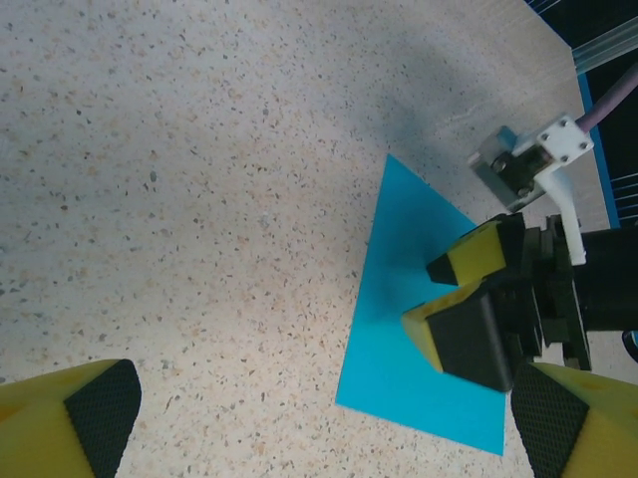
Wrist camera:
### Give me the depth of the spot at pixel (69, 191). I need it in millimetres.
166 millimetres.

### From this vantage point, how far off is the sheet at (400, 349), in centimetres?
27.1 centimetres.

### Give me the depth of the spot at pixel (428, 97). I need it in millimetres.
363 millimetres.

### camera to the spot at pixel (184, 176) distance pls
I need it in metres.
0.200 metres.

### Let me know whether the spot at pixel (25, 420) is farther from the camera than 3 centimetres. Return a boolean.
True

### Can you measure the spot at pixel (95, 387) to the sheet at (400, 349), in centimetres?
22.4 centimetres.

